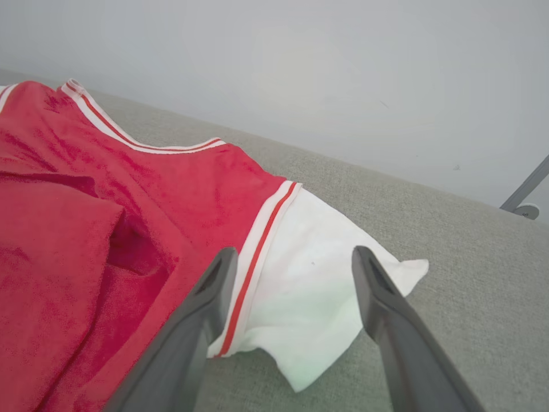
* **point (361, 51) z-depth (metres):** 0.36
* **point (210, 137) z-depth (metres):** 0.32
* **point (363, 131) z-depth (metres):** 0.43
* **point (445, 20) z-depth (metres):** 0.31
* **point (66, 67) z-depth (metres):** 0.49
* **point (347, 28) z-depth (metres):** 0.35
